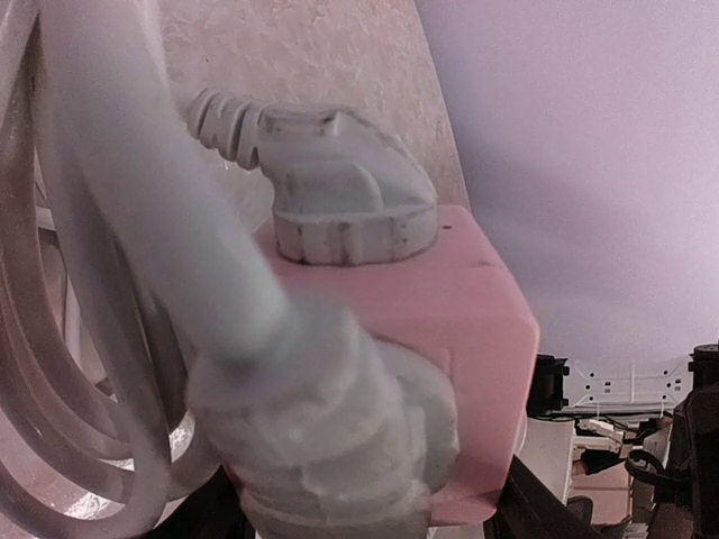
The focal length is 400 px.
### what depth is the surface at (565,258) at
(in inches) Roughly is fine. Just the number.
26

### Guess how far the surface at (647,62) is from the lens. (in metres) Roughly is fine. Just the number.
0.46

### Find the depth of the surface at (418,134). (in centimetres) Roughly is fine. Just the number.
48

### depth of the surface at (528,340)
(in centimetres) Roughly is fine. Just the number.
6

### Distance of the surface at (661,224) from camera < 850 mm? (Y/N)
Y.

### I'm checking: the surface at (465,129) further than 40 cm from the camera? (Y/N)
Y.

